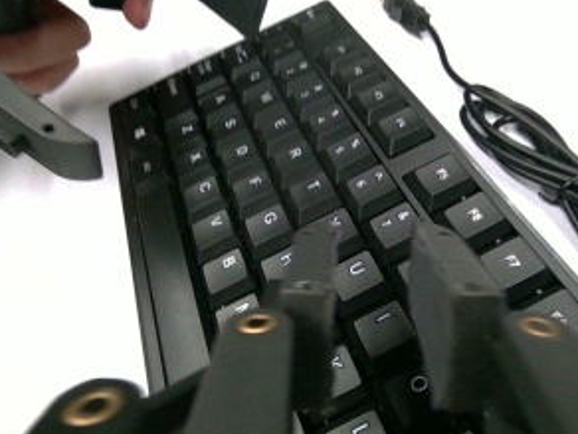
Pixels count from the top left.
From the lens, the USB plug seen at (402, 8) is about 21.9 centimetres away.
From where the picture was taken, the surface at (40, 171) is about 24.0 centimetres away.
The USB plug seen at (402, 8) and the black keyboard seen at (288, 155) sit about 11.4 centimetres from each other.
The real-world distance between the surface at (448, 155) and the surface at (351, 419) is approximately 9.0 centimetres.
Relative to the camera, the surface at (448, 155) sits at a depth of 14.3 centimetres.
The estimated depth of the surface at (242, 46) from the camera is 22.0 centimetres.
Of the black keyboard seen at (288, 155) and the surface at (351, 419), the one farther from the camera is the black keyboard seen at (288, 155).
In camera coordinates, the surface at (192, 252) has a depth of 16.2 centimetres.
